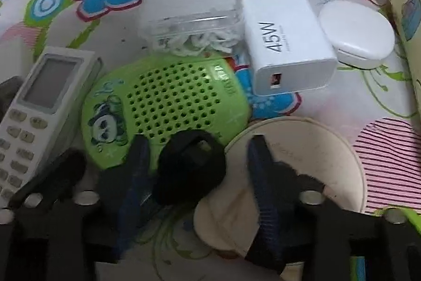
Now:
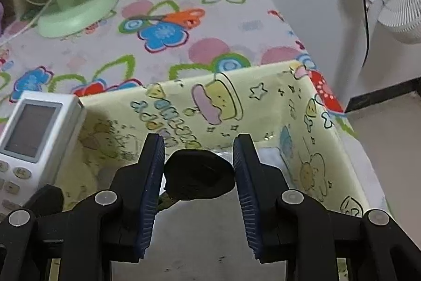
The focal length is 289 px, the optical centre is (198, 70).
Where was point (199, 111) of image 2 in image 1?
out of view
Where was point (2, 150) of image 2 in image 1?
moved
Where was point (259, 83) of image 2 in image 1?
out of view
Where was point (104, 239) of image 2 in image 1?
on the gripper
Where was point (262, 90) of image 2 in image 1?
out of view
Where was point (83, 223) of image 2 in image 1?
on the gripper
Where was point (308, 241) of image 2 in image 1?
on the gripper
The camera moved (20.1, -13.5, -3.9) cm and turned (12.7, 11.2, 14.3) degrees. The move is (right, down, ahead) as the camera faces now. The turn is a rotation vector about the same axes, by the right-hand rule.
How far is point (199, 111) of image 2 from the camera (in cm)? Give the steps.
In image 1: out of view, so can't triangulate
Estimated depth ~ 21.0 cm
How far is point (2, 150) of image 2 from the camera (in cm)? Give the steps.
In image 1: it moved, so can't triangulate
Estimated depth ~ 13.2 cm
